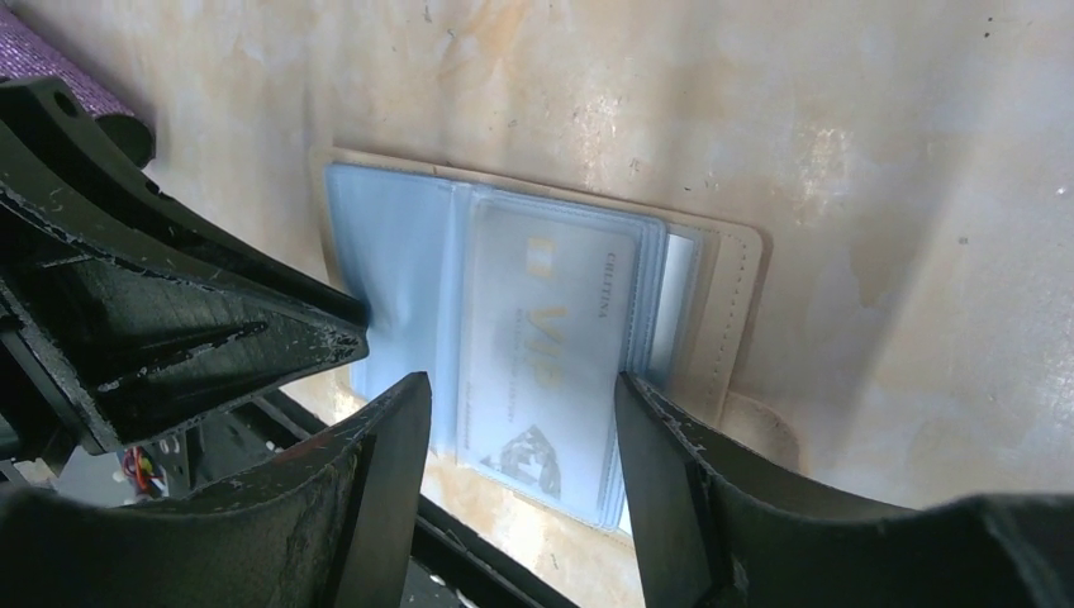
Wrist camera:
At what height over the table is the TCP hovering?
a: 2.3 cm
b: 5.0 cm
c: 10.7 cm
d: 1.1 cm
a

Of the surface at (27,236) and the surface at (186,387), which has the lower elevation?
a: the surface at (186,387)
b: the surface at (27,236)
a

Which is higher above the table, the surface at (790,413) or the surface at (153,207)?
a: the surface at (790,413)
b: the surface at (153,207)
b

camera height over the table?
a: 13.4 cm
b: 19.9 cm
a

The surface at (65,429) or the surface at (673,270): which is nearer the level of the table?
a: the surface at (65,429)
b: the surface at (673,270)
b

